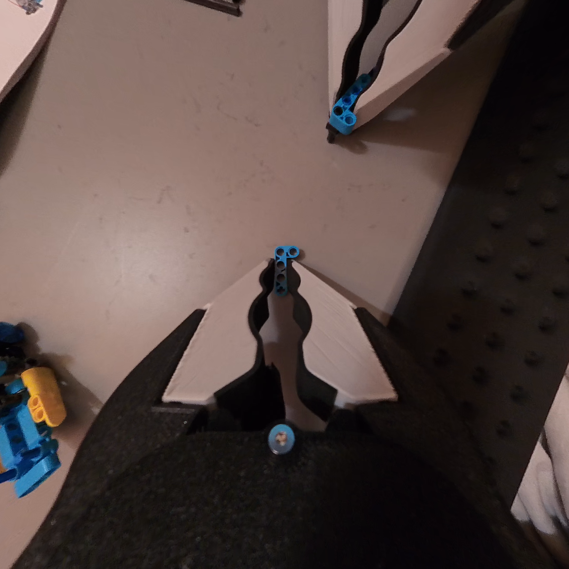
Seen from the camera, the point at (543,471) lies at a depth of 16.7 cm.
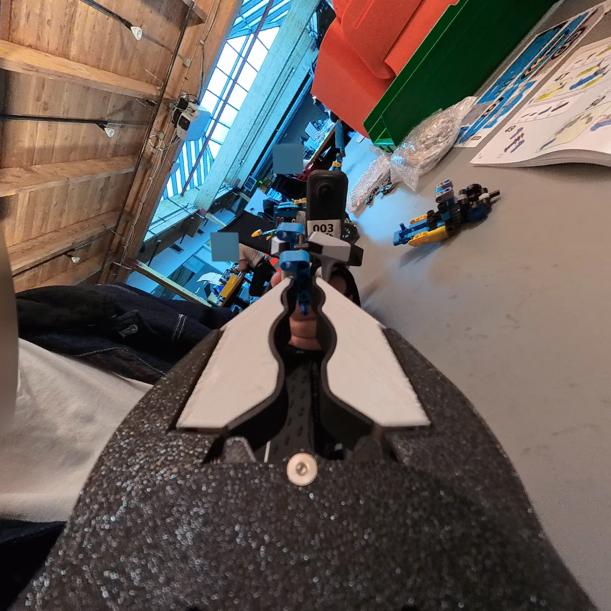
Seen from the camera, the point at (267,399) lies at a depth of 7.0 cm.
